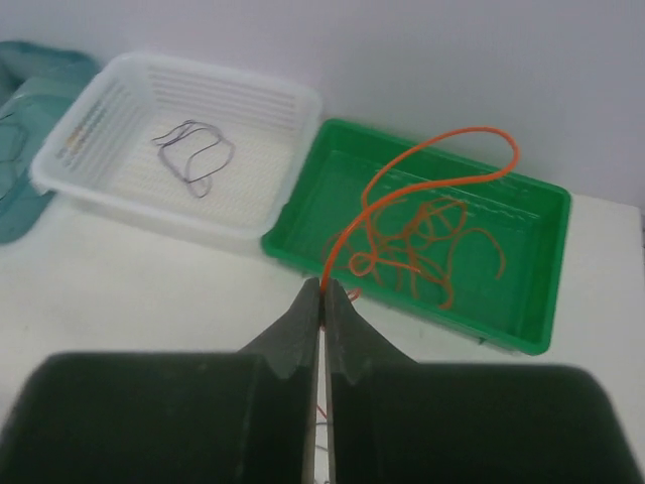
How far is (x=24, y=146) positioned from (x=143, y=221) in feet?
0.946

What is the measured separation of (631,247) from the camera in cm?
57.7

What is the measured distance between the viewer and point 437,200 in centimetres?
61.2

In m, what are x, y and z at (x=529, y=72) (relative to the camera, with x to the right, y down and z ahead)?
(0.247, -0.211, 0.468)

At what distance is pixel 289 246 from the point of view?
22.73 inches

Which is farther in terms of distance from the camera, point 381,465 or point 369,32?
point 369,32

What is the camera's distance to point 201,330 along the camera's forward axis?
1.723 feet

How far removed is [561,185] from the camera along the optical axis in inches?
24.01

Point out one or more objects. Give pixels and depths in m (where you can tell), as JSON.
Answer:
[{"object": "orange cable", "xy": [423, 162]}, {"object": "green tray", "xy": [549, 202], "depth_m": 0.558}]

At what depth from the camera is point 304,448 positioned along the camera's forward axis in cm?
6.6

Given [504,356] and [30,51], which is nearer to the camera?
[504,356]

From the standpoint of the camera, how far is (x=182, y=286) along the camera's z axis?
0.554 m

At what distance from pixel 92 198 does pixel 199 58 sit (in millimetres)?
270

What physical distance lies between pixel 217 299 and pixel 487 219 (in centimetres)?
41.6

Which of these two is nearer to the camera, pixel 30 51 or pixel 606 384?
pixel 606 384

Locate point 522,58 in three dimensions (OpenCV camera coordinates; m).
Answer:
(0.233, -0.221, 0.456)

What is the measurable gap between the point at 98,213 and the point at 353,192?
1.313 ft

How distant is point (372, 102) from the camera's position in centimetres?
57.7
